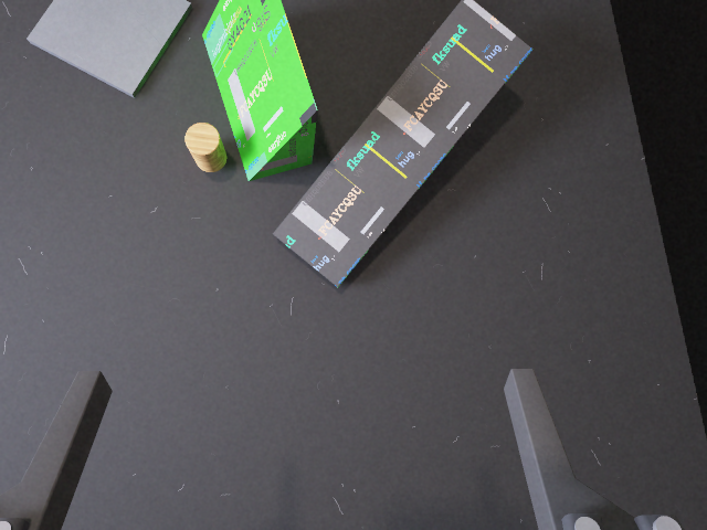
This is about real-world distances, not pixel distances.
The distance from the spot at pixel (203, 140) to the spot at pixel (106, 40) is 109 millimetres.
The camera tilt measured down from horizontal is 80 degrees.
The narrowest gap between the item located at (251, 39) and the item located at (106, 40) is 16 millimetres.
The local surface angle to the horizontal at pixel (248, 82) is 62 degrees.
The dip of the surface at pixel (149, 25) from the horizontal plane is 0 degrees.
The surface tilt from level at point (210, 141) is 1 degree.
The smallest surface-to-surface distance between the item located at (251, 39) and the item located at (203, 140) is 9 millimetres.
